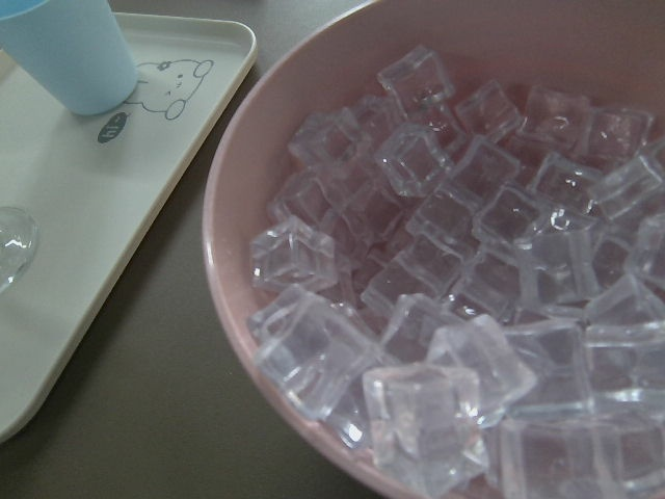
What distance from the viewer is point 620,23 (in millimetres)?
193

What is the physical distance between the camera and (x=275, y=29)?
35.9 cm

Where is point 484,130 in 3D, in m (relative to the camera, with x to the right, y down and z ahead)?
(0.072, -0.058, 0.229)

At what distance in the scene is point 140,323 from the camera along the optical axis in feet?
0.830

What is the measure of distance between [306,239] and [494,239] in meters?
0.091

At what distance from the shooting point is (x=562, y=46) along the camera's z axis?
0.678 ft

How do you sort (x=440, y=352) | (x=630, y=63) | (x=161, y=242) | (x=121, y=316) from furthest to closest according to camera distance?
(x=161, y=242)
(x=121, y=316)
(x=630, y=63)
(x=440, y=352)

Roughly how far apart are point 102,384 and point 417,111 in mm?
202

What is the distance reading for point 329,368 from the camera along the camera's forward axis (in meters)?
0.140

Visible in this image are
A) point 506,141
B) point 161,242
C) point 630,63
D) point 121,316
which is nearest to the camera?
point 630,63

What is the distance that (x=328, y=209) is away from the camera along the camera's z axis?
0.218 metres

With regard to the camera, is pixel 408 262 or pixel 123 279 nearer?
pixel 408 262

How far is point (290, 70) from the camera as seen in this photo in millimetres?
196

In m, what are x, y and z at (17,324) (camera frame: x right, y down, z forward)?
(-0.173, 0.040, 0.263)

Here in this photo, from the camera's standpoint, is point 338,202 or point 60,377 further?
point 60,377

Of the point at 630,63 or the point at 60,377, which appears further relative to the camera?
the point at 60,377

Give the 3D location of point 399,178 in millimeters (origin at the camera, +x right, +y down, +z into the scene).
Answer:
(31, -35, 225)

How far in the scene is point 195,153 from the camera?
0.305 meters

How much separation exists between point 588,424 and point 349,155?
0.139 metres

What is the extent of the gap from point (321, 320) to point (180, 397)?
117 millimetres

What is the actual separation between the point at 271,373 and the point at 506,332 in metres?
0.082

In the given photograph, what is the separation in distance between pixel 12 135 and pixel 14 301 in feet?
0.470

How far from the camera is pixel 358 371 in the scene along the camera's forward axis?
0.467ft
